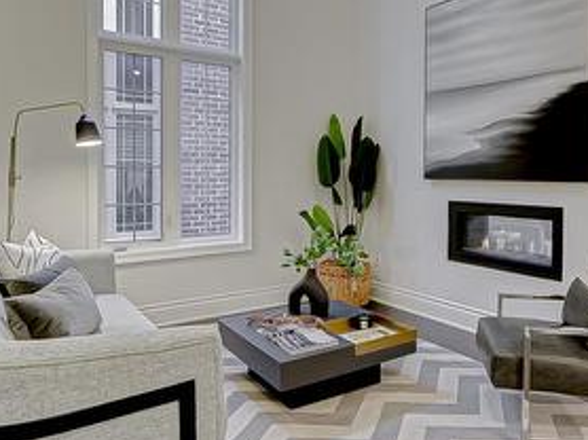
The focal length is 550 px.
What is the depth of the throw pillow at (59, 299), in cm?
223.1
